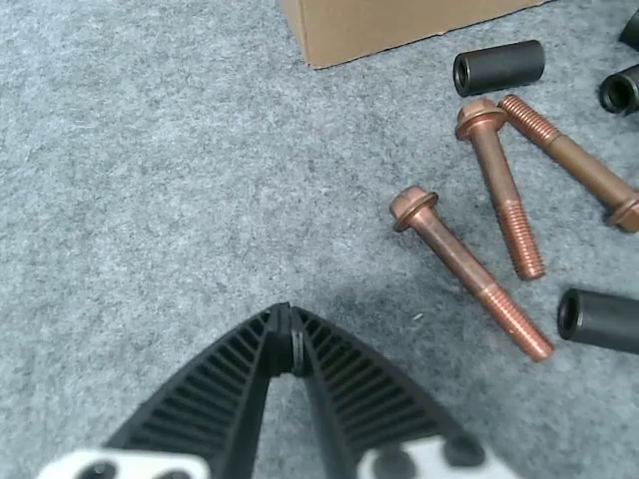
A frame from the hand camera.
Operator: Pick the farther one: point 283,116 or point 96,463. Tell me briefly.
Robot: It's point 283,116.
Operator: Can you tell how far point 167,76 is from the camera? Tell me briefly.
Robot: Approximately 0.225 meters.
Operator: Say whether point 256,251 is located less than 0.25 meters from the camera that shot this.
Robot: Yes.
